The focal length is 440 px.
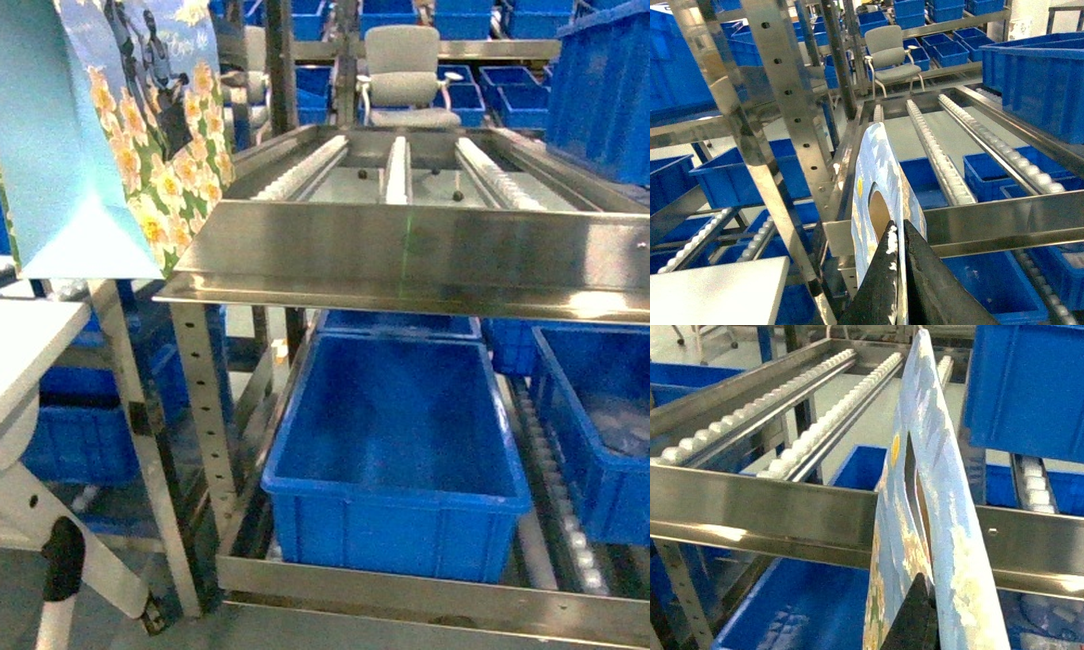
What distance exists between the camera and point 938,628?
0.263 ft

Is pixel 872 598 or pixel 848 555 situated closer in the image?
pixel 872 598

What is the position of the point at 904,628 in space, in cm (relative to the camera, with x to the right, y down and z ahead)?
(0.7, 2.5, 7.6)

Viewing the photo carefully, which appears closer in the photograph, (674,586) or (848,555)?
(848,555)

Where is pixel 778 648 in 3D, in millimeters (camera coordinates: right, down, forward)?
(-191, 351, 963)

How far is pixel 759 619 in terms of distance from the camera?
2.961ft

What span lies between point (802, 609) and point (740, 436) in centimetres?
49.8

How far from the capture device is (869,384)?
3.178 feet

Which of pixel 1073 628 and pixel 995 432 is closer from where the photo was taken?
pixel 995 432

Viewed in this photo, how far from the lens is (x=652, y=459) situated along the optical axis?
0.576 meters

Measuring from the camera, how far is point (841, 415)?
0.793m

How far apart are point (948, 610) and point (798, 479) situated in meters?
0.547

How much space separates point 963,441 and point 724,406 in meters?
0.478

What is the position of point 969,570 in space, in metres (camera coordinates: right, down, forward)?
(0.018, 0.014, 0.074)

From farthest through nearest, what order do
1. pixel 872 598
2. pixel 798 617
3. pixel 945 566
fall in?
pixel 798 617, pixel 872 598, pixel 945 566

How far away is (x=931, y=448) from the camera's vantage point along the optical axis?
0.338ft

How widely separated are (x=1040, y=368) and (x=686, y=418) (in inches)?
22.08

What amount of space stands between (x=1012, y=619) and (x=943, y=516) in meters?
1.028

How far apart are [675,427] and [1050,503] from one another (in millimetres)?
578

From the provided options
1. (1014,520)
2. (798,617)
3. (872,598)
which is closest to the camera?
(872,598)

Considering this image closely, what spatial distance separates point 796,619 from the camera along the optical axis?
103.5cm

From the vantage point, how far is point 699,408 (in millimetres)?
778

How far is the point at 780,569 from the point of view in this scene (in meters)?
0.978
